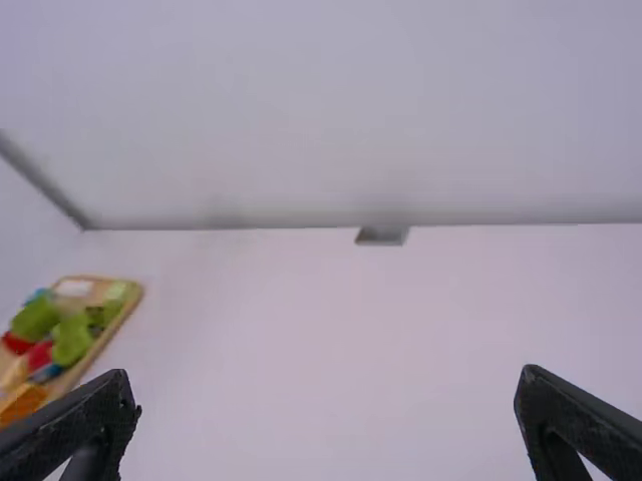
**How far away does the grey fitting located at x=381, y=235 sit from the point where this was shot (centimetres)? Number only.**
48.5

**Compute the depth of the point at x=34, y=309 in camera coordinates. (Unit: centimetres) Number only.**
60.6

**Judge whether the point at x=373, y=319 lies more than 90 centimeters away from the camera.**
no

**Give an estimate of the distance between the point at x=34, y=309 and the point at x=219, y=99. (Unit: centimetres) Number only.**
44.2

